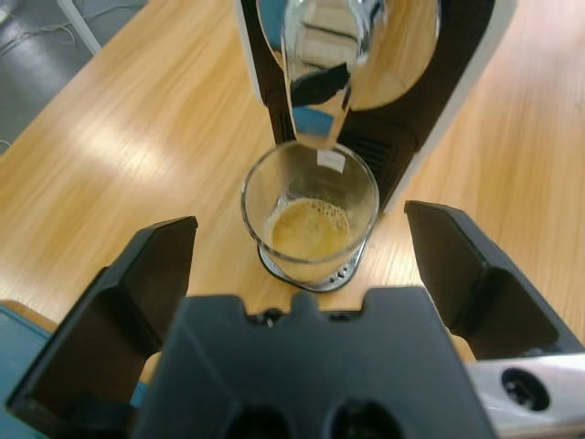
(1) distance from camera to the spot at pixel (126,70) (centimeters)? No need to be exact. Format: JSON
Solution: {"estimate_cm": 33}
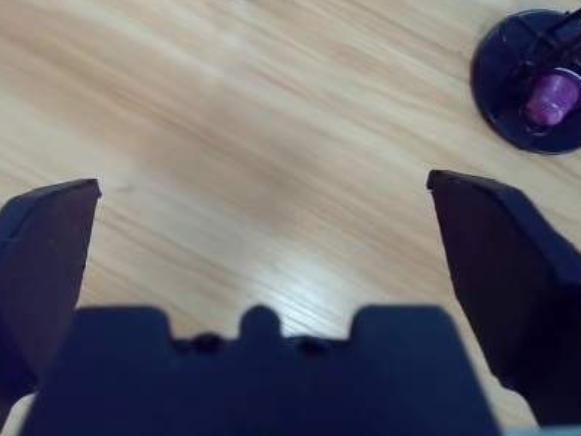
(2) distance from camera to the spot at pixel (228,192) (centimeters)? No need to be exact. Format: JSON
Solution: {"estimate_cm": 31}
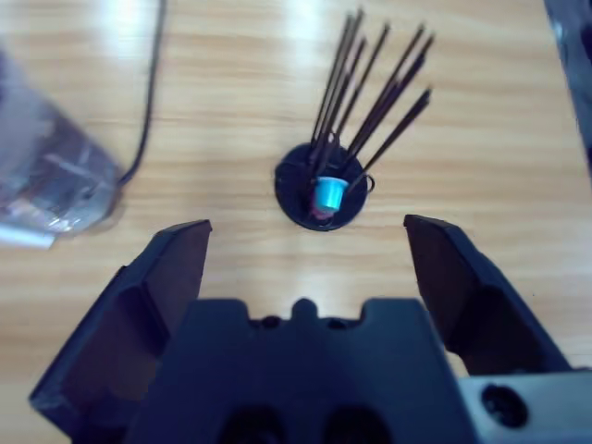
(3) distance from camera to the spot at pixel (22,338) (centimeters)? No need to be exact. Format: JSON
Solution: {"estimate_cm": 26}
